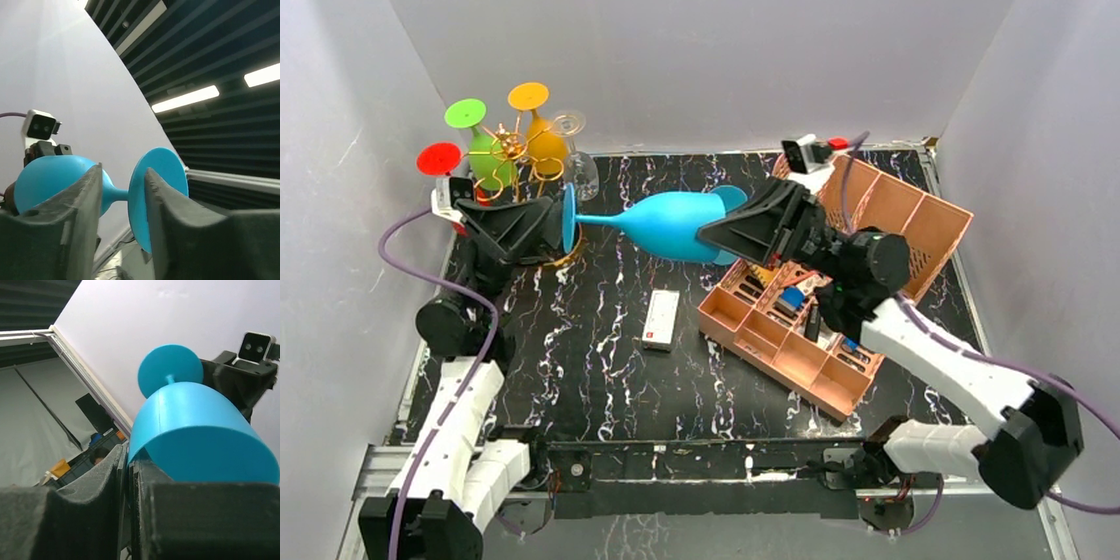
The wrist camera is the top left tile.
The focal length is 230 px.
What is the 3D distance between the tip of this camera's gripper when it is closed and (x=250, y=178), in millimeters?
702

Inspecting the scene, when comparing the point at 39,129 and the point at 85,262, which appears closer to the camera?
the point at 85,262

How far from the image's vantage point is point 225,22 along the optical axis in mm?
1711

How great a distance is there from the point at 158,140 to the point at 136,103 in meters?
0.185

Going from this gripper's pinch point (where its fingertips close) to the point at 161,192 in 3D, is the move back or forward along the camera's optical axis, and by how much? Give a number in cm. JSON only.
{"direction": "back", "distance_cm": 5.1}

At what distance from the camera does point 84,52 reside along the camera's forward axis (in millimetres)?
862

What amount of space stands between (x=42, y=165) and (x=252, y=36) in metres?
1.806

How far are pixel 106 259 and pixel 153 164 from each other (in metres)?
0.792

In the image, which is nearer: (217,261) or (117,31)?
(217,261)

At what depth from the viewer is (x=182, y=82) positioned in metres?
2.413

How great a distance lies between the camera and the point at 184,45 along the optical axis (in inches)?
82.63

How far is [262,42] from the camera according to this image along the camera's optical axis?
1.592m

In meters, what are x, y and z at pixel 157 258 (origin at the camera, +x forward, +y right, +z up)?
(0.093, 0.007, -0.048)

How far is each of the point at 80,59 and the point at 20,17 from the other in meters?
0.251

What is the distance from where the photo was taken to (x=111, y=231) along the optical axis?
0.865 m

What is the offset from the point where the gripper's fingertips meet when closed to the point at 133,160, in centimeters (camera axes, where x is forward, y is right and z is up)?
(78.5, -1.4, -6.2)

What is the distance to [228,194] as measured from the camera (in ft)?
9.796

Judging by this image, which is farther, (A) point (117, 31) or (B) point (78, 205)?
(A) point (117, 31)

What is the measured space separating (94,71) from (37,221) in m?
0.877

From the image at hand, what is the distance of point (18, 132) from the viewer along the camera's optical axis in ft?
2.519

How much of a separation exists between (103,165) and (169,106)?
2.025 metres

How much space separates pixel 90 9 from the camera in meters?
2.829

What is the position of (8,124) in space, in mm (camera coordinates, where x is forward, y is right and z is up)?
(756, -454, 54)

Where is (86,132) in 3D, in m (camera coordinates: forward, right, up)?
(0.850, -0.201, 0.030)

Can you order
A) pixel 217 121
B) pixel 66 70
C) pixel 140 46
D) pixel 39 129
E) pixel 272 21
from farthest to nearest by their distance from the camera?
pixel 140 46 > pixel 217 121 > pixel 272 21 > pixel 66 70 > pixel 39 129

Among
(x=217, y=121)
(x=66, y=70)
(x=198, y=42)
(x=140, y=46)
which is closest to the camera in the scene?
(x=66, y=70)

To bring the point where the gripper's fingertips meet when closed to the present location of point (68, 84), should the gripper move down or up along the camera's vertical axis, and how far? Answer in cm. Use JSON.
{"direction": "up", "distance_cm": 22.6}
